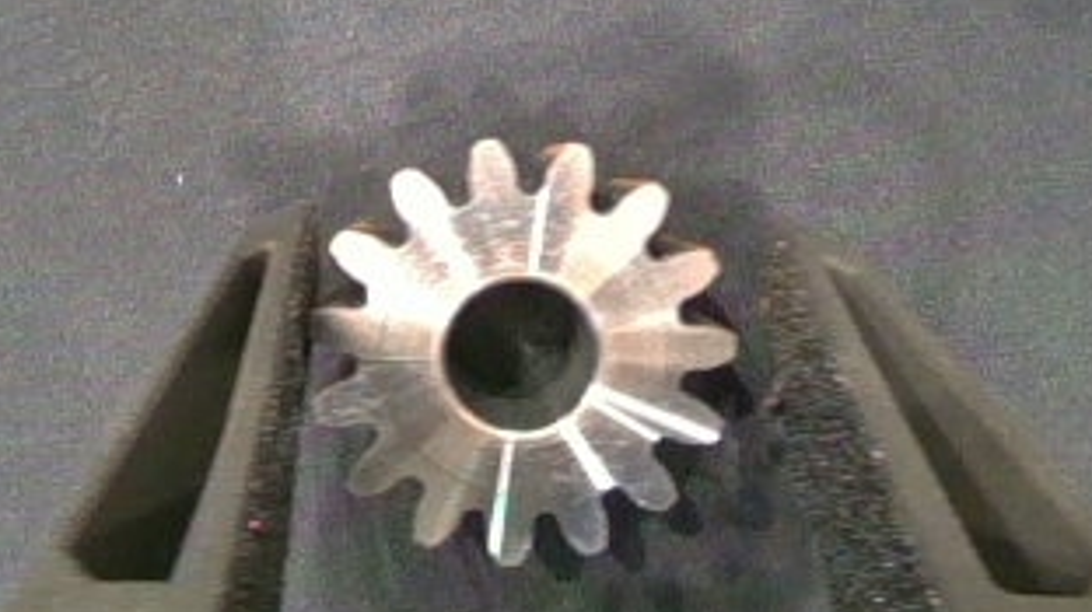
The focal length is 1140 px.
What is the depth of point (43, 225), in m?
0.133
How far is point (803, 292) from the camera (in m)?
0.109
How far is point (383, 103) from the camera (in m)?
0.133
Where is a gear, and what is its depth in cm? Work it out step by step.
Location: (519, 337)
Edges: (351, 353), (733, 353)
Size in pixels = 733 - 351 = 382 px
True size: about 3.8 cm
Depth = focal length * true size / size in pixels = 1140 * 3.8 / 382 = 11.3 cm
